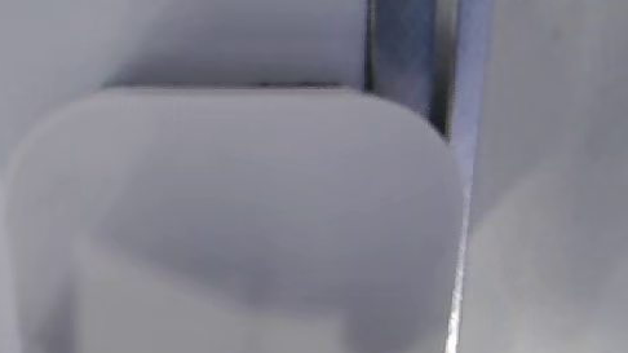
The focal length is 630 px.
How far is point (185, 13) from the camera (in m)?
0.104
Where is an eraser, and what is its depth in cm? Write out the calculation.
Pixel: (235, 352)
Endpoints: (23, 343), (442, 343)
Span in the image = 442 − 23 = 419 px
True span ≈ 6.2 cm
Depth = focal length × true span / span in the image = 630 × 6.2 / 419 = 9.3 cm
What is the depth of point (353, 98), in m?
0.083
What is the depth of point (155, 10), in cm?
10.4
